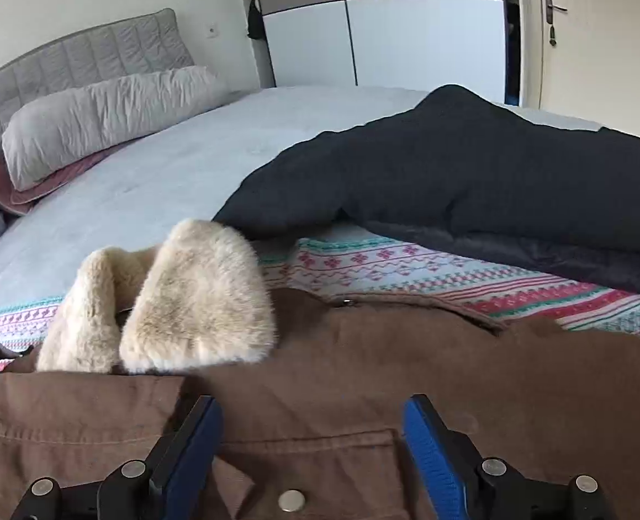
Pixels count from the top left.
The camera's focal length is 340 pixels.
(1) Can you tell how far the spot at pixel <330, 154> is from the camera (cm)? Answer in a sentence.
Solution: The spot at pixel <330, 154> has a depth from the camera of 37.8 cm.
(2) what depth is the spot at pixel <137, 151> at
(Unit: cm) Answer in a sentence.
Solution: The distance from the camera to the spot at pixel <137, 151> is 96.4 cm.
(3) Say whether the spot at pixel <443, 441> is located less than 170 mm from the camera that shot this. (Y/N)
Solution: Y.
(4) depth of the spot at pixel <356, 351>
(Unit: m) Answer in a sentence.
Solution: The spot at pixel <356, 351> is at a depth of 0.219 m.
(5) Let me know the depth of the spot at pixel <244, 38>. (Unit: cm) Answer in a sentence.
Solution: From the viewpoint of this photo, the spot at pixel <244, 38> is 197.5 cm away.
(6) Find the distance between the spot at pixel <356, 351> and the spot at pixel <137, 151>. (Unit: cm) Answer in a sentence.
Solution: The distance from the spot at pixel <356, 351> to the spot at pixel <137, 151> is 105.8 cm.
